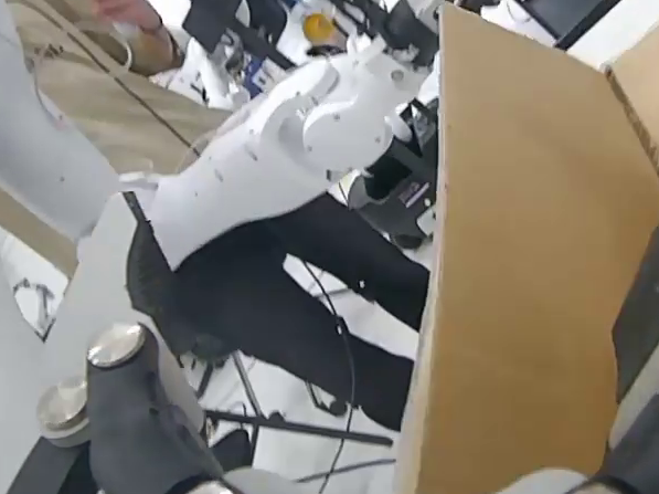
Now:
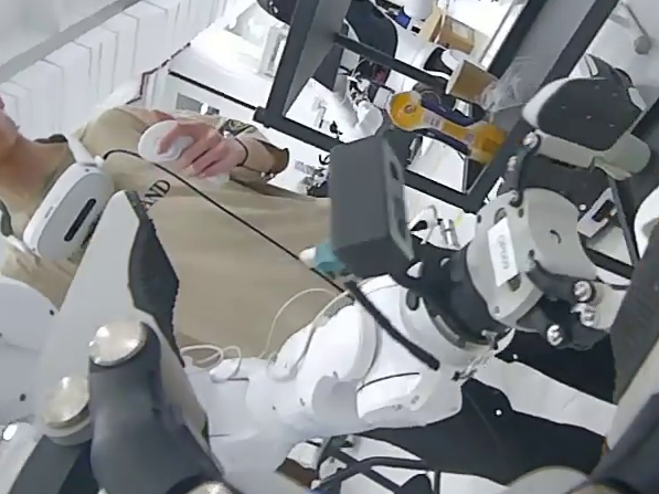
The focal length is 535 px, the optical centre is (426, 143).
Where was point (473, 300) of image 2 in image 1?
[413, 21]
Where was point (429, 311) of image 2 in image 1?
[379, 31]
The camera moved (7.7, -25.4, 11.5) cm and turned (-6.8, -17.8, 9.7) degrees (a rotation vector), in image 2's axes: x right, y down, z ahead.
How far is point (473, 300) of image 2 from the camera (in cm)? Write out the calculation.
In image 1: (413, 21)
Lens distortion: small
With the camera's turn undone = (413, 21) rotated by (6.8, 17.8, -9.7) degrees = (557, -64)
Disparity in y = -64 - 300 = -364 px
Pixels from centre = -64 - 143 = -207 px
Depth = (focal length · move down - pixels from centre · move ahead) / disparity = (535 · (-25.4) - (-207) · 11.5) / (-364) = (-13589 - (-2380.5)) / (-364) = -11208.5 / (-364) = 30.8 cm
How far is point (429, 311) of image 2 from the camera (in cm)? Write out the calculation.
In image 1: (379, 31)
Lens distortion: small
With the camera's turn undone = (379, 31) rotated by (6.8, 17.8, -9.7) degrees = (523, -44)
Disparity in y = -44 - 311 = -355 px
Pixels from centre = -44 - 143 = -187 px
Depth = (focal length · move down - pixels from centre · move ahead) / disparity = (535 · (-25.4) - (-187) · 11.5) / (-355) = (-13589 - (-2150.5)) / (-355) = -11438.5 / (-355) = 32.2 cm
